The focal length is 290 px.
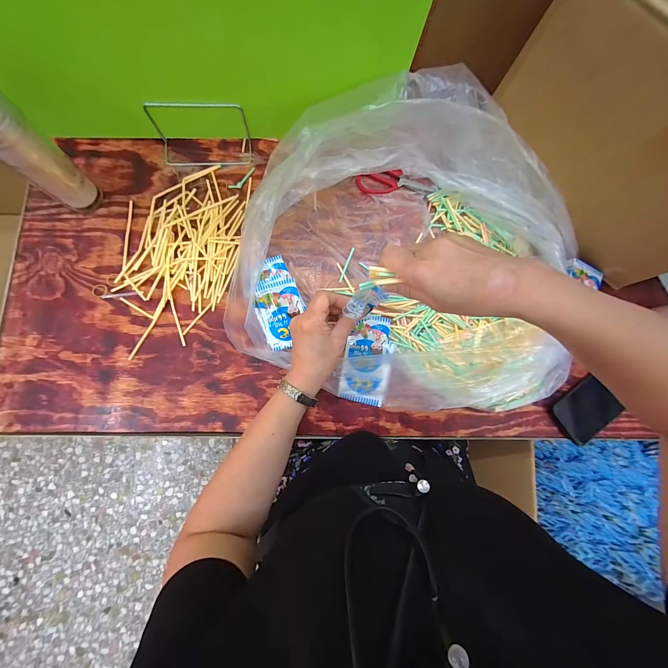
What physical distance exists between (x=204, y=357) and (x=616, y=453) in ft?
3.007

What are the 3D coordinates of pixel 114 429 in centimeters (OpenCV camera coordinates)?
(-33.6, 14.6, 44.6)

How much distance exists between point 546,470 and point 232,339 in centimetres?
73.4

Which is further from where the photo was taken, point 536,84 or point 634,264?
point 634,264

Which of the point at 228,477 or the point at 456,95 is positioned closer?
the point at 228,477

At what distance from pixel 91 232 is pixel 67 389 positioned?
0.834 ft

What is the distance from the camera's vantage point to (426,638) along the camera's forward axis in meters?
0.164

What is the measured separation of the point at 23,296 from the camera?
45.4 centimetres

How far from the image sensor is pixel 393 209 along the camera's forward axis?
1.705 feet

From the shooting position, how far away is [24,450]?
0.979m

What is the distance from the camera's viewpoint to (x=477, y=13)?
1.529ft

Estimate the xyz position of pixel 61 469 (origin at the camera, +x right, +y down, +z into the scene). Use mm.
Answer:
(-922, 458, 984)

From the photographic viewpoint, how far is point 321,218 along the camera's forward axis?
494 mm

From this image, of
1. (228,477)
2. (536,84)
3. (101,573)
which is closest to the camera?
(228,477)

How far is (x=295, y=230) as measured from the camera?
507 millimetres

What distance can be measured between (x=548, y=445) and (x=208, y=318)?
0.774m

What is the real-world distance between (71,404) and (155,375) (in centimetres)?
12.8

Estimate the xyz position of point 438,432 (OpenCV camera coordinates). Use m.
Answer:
(0.172, 0.162, 0.478)

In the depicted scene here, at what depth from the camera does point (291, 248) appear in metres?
0.503

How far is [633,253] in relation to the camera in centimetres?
45.4

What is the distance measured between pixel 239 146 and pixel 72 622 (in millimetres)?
1481

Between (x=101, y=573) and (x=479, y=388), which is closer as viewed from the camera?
(x=479, y=388)

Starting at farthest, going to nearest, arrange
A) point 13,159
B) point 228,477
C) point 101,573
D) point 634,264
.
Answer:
1. point 101,573
2. point 634,264
3. point 13,159
4. point 228,477
